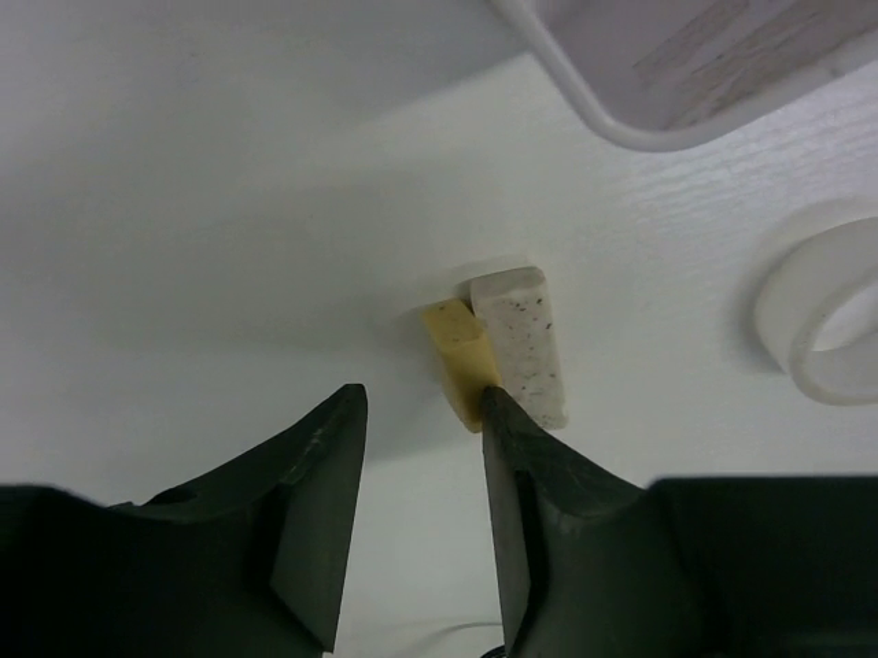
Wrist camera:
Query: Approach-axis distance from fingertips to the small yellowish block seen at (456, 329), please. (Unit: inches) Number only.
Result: 0.4
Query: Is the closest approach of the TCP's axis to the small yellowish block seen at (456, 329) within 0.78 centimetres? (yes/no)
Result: no
